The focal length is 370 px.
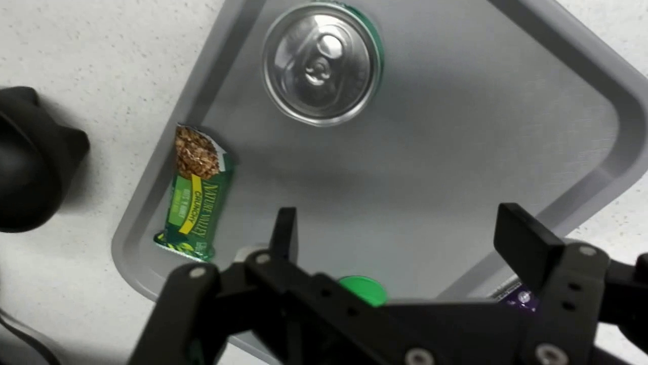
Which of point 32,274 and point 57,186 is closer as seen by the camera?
point 57,186

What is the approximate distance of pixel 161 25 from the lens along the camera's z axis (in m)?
0.271

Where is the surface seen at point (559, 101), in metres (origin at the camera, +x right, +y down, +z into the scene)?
(0.162, -0.054, 0.258)

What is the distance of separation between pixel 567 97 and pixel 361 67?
0.178 metres

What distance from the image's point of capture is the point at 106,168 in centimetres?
33.6

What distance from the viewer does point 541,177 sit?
0.285m

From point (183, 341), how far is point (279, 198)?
246 millimetres

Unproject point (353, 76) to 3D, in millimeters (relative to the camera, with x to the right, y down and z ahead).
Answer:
(12, -45, 165)

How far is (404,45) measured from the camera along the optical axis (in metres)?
0.254

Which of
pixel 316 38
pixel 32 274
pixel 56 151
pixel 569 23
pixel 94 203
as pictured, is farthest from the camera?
pixel 32 274

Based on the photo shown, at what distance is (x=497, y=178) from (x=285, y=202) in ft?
0.574

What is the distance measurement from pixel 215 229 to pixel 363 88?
0.230m

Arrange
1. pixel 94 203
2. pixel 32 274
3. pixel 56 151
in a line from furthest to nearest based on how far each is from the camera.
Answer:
1. pixel 32 274
2. pixel 94 203
3. pixel 56 151

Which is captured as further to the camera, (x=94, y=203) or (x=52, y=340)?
(x=52, y=340)

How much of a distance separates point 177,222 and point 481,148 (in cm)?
25.8

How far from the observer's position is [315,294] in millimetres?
89

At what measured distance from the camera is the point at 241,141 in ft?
0.996

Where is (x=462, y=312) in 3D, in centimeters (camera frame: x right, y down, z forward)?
(3.3, 3.3, 9.1)

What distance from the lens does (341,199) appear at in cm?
31.7

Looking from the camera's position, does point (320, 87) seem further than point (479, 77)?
No

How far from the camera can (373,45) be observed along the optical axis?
0.522ft

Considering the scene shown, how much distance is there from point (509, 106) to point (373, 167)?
0.353 feet

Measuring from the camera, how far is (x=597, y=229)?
0.302m
